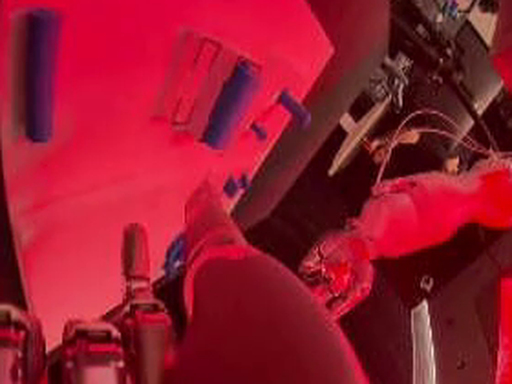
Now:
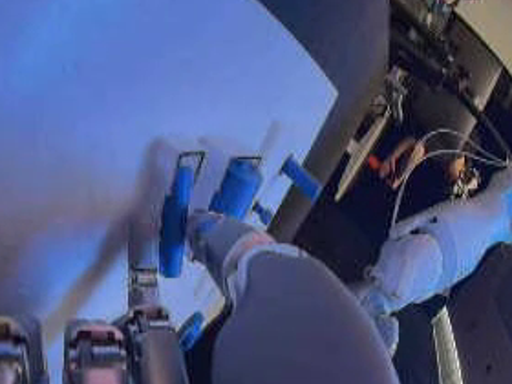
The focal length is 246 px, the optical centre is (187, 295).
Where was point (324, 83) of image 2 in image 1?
[322, 37]
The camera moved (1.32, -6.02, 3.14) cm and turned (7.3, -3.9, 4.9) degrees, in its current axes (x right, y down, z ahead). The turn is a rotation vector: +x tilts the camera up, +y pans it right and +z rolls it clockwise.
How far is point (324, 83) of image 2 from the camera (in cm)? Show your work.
Match in image 1: (322, 37)
Lens distortion: too large to triangulate
Estimated depth ≈ 19.6 cm
